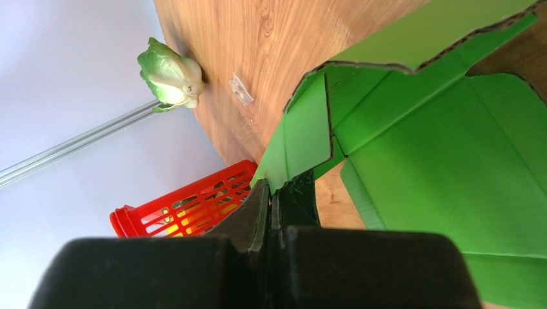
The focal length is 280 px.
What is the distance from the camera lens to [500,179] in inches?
4.59

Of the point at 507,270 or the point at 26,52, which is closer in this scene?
the point at 507,270

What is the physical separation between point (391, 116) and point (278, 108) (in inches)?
6.09

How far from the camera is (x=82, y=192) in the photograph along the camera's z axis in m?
0.845

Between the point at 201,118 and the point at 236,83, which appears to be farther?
the point at 201,118

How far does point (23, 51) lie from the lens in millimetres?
525

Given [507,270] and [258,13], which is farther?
[258,13]

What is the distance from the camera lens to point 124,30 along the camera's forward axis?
611mm

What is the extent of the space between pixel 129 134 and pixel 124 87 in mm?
194

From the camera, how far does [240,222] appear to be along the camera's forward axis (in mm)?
86

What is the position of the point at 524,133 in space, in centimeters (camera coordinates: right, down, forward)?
(9.7, -0.7, 10.5)

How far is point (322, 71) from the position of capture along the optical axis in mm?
103

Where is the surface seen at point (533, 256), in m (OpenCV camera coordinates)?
(0.110, 0.043, 0.115)

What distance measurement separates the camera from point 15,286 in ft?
2.473

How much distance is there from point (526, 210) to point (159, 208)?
42.7 cm

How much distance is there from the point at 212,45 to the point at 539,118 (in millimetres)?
354

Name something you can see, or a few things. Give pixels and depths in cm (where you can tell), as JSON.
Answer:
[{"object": "paper box", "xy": [303, 135]}, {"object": "wide panel", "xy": [451, 174], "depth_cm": 13.6}]

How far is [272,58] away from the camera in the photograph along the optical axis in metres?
0.250
